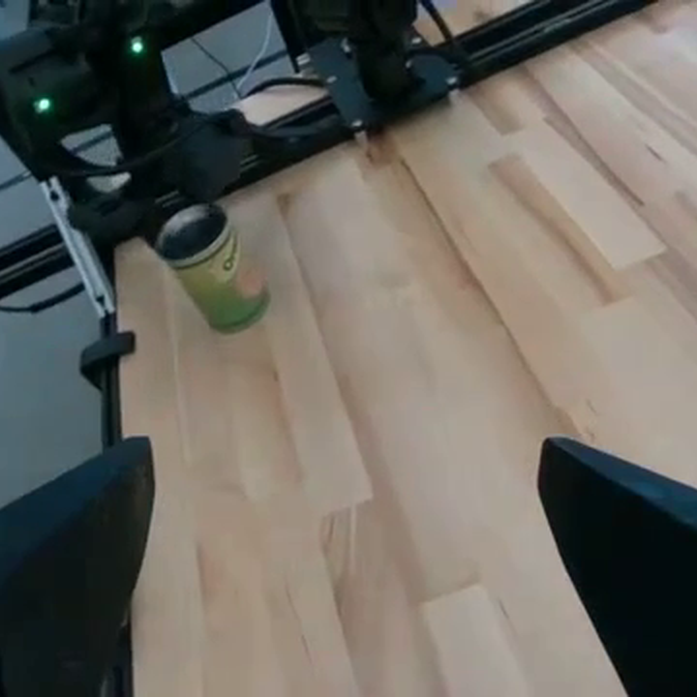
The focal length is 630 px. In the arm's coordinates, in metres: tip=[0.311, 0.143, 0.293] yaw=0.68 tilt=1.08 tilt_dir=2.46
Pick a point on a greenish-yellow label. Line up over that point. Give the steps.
Greenish-yellow label: at (219, 268)
Where the gripper would land: below the image
Offset right in the image ≈ -0.171 m
Offset up in the image ≈ 0.335 m
Image right, in the arm's axes = (cos(yaw), sin(yaw)) = (cos(0.68), sin(0.68)) = (0.778, 0.629)
Image up, in the arm's axes = (-sin(yaw), cos(yaw)) = (-0.629, 0.778)
Move = offset right × image right + offset up × image up = -0.171 × (0.778, 0.629) + 0.335 × (-0.629, 0.778) = (-0.344, 0.153) m
Goal = tip + move = (0.311, 0.143) + (-0.344, 0.153) = (-0.033, 0.296) m
Distance to move = √((-0.344)² + 0.153²) = 0.376 m
Lined up to begin with (within 0.02 m)? 0.376 ≥ 0.02, so no
